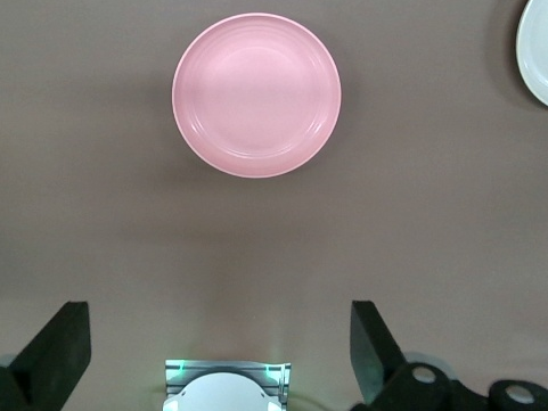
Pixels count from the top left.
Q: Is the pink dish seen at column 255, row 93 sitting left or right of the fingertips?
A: Easy: right.
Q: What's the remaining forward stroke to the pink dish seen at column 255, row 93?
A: 38.1 cm from the fingertips.
